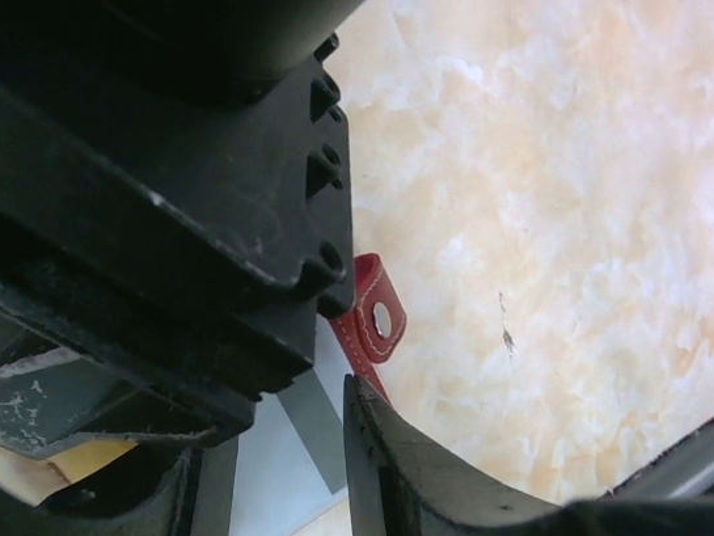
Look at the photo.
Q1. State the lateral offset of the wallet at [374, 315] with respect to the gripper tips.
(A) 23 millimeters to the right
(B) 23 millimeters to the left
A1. A

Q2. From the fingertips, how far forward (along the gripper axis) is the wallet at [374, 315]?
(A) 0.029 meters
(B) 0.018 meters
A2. B

